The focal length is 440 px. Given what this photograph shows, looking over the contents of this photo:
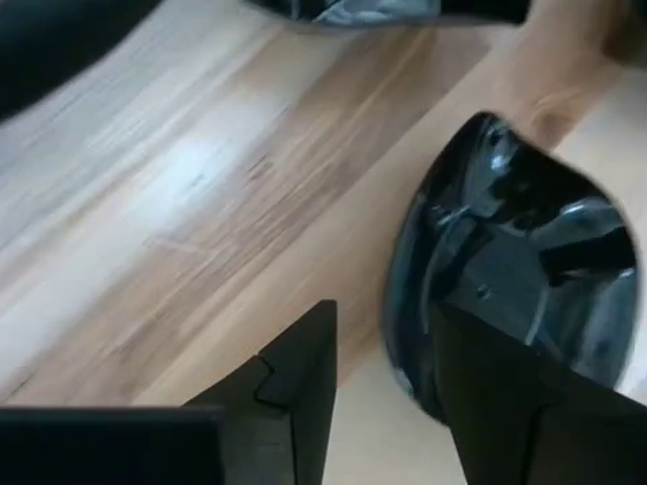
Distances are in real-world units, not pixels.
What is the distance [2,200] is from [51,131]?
0.95 inches

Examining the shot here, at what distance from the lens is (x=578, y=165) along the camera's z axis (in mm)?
159

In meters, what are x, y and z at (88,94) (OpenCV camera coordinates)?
(-0.071, -0.045, 0.135)

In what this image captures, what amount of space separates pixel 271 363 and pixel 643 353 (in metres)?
0.16

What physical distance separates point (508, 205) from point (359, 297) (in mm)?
56

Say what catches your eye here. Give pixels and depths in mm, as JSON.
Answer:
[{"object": "leaf-shaped plate", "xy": [520, 202], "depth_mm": 133}]

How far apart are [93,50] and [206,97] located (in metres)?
0.04

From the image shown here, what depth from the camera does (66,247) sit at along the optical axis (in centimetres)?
13.2

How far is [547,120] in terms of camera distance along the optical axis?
159 mm

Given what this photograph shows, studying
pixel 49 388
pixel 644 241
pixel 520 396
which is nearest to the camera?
pixel 520 396

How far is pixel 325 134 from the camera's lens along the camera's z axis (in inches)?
5.73

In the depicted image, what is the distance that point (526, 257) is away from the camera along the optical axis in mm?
134

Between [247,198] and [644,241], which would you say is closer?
[247,198]

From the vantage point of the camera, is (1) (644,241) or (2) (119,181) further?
(1) (644,241)

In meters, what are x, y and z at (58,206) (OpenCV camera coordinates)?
(-0.078, -0.010, 0.132)

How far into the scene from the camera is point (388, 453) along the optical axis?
142 mm

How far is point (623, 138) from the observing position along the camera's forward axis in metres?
0.16

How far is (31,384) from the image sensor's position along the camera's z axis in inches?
5.03
